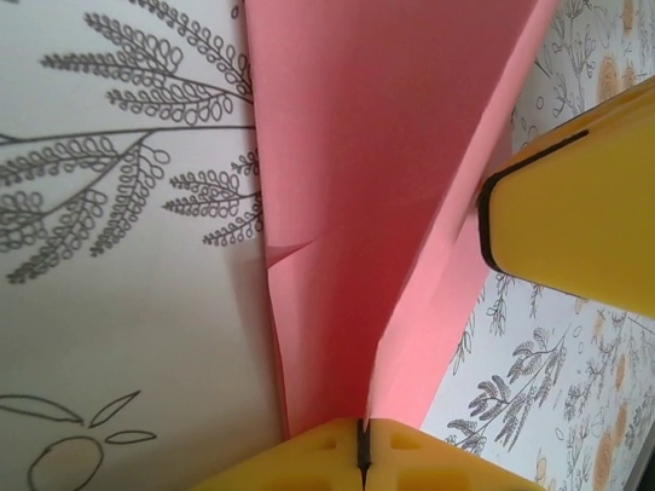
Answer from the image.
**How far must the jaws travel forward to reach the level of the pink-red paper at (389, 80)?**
It's 0.025 m.

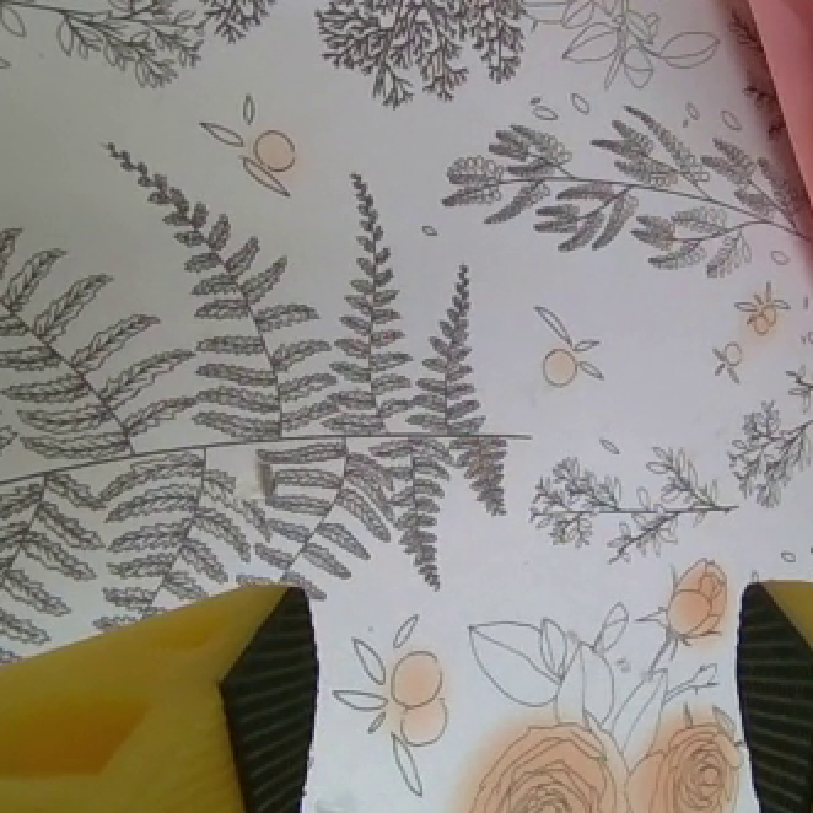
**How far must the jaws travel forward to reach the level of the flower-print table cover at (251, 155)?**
It's 0.091 m.

